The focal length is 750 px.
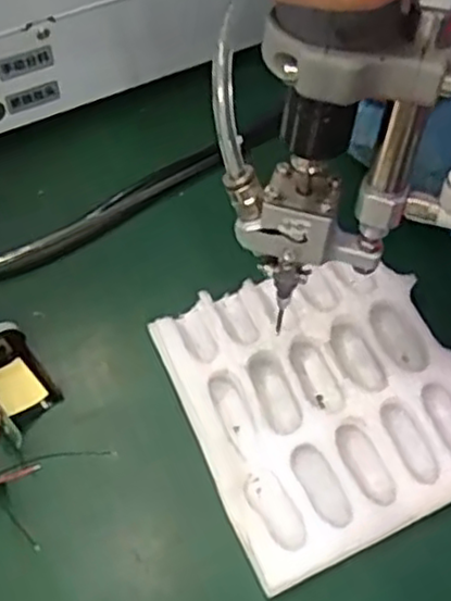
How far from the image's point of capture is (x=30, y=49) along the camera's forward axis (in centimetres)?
37.3

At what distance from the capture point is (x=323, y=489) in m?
0.337

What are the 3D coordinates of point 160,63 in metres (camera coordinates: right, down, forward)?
(-0.038, -0.136, 0.420)

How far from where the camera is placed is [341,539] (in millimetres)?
322

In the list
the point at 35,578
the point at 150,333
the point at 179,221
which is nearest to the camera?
the point at 35,578

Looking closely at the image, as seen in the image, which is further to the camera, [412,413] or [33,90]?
[33,90]

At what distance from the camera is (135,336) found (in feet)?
1.237

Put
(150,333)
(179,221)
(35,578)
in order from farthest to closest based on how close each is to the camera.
(179,221) → (150,333) → (35,578)

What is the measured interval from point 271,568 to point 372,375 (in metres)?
0.103

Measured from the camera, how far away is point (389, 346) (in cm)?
37.4

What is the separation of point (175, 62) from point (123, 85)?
3.3 centimetres

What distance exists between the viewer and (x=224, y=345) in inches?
13.99

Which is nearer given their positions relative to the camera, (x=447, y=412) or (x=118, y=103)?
(x=447, y=412)

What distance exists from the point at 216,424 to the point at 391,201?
5.91 inches

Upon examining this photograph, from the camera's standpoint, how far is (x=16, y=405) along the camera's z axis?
13.99 inches

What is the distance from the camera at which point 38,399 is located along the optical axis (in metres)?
0.359

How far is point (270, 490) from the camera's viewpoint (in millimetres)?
340

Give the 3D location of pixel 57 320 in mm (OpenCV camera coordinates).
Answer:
(-85, 10, 379)

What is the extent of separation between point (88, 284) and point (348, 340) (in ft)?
0.447

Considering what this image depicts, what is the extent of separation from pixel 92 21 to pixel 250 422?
0.710ft

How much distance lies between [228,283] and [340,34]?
0.686 ft

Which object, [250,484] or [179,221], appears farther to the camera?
[179,221]

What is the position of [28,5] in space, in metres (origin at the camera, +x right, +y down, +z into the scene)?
(-0.095, -0.143, 0.353)
